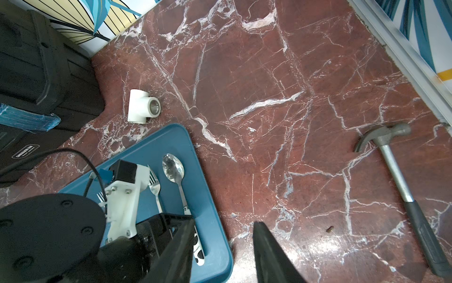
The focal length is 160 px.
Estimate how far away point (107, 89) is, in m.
0.39
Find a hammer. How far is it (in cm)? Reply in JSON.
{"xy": [401, 178], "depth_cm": 20.4}
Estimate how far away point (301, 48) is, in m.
0.27
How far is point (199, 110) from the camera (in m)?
0.31
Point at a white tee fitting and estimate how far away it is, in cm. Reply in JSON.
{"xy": [142, 106], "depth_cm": 30.6}
